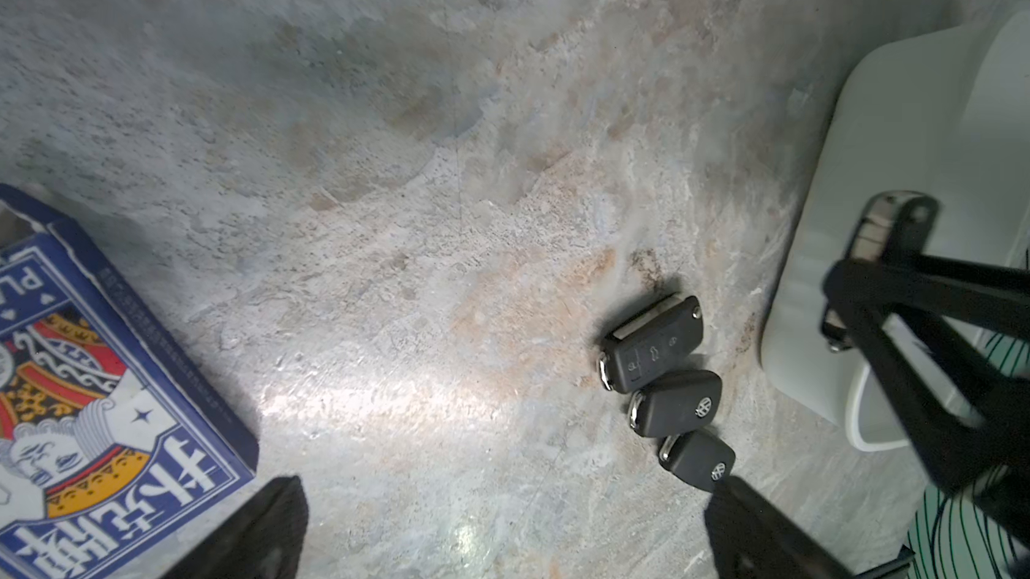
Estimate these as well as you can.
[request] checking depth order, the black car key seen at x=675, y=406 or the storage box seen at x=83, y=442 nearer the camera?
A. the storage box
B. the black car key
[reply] A
